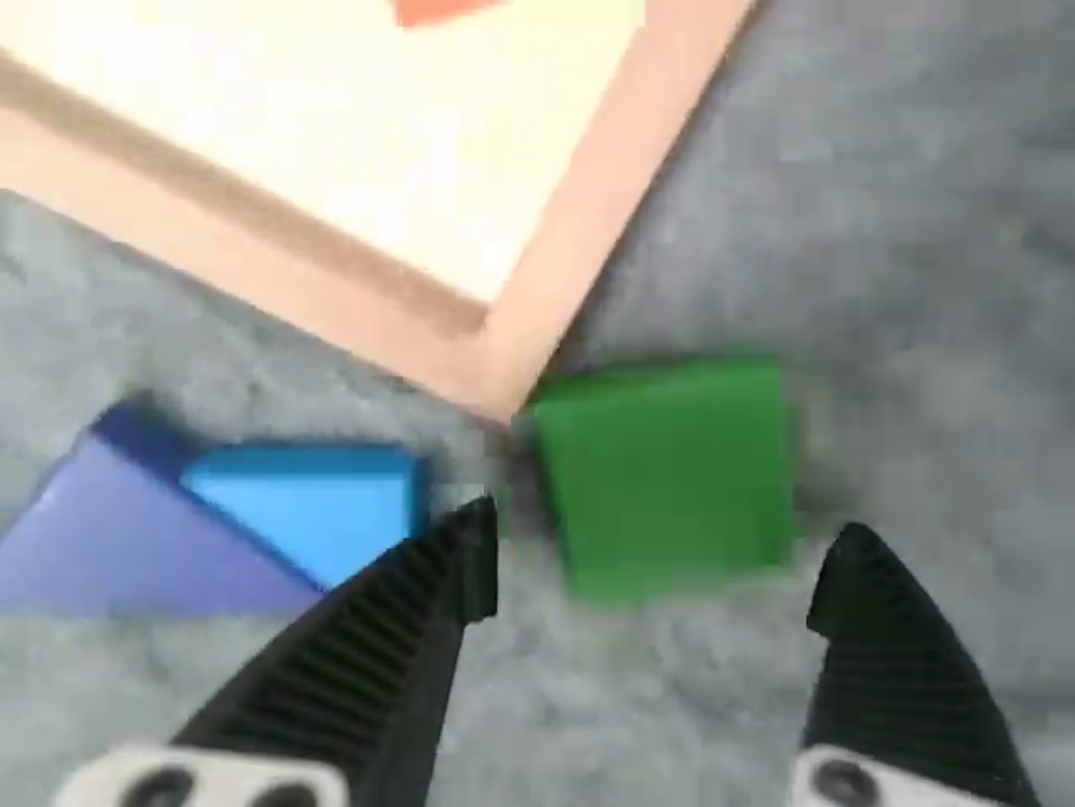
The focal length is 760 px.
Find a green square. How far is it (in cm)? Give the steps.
Pixel: (671, 469)
Opposite edges: (650, 361), (690, 588)
Size in the image = √((690 - 650)² + (588 - 361)²) = 230 px
Real size ≈ 3.4 cm
Depth = focal length · real size / size in the image = 760 · 3.4 / 230 = 11.2 cm
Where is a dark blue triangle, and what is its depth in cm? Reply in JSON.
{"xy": [126, 538], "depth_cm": 11.6}
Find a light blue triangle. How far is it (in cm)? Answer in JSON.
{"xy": [311, 505], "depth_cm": 11.4}
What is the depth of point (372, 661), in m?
0.090
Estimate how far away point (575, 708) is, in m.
0.143
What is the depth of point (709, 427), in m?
0.103
